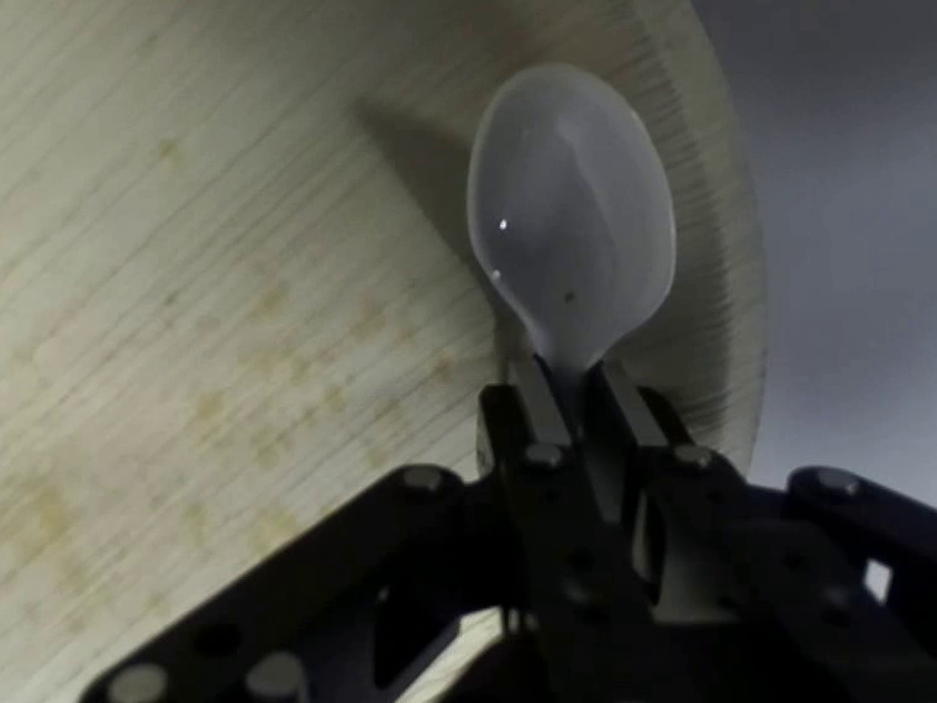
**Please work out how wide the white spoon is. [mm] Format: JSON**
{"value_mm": 40}

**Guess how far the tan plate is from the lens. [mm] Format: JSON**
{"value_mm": 176}

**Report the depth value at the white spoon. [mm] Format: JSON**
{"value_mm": 164}

